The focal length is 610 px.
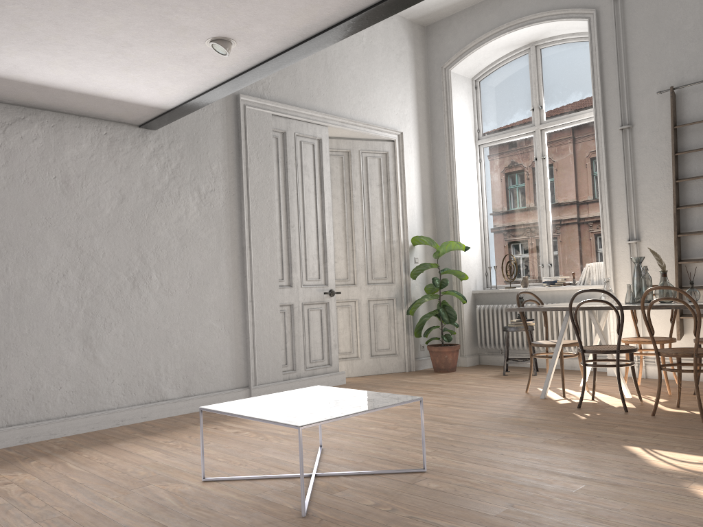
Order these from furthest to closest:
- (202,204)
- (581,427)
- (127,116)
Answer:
1. (202,204)
2. (127,116)
3. (581,427)

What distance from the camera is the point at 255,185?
19.5 ft

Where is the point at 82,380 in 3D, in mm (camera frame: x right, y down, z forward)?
(-2069, 861, 4687)

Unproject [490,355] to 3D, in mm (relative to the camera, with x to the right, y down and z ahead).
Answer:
(1735, 1087, 7596)

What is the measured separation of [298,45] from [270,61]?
0.29 meters

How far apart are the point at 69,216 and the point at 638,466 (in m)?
4.22

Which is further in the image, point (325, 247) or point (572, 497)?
point (325, 247)

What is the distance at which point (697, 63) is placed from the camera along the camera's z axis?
5688mm

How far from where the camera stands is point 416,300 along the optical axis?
7.30 metres

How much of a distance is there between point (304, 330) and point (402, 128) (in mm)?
2909

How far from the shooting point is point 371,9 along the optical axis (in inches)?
126

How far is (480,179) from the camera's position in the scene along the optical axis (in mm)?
7960

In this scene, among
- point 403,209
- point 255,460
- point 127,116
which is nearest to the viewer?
point 255,460

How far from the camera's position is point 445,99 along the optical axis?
774 cm

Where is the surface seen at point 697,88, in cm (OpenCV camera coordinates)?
(323, -169, 569)

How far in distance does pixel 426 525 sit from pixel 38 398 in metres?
3.26

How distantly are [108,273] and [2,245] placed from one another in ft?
2.57

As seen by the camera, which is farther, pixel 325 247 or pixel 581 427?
pixel 325 247

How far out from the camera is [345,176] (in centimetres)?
721

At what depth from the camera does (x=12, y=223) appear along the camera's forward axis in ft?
14.5

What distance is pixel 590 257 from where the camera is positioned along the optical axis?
22.8ft

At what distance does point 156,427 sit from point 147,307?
1.00 meters

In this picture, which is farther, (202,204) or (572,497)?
(202,204)
